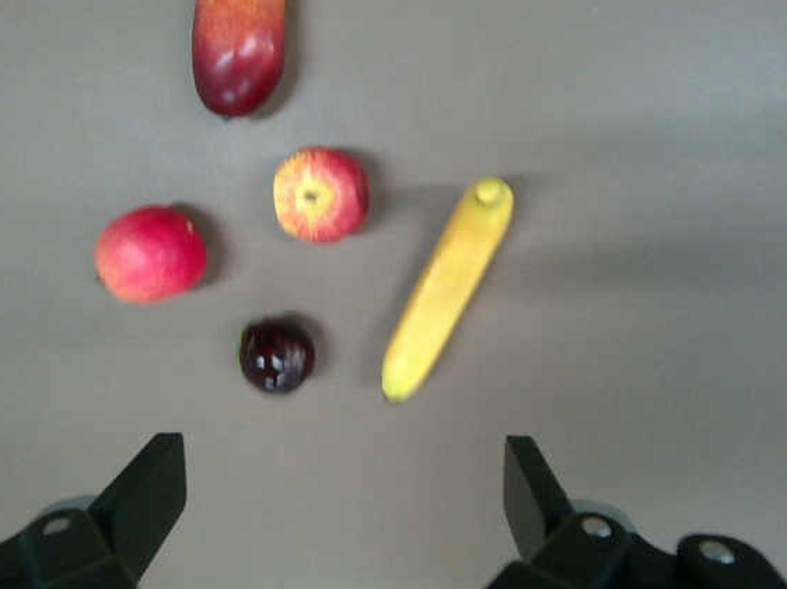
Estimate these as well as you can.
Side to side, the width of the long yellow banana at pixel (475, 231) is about 4 cm.
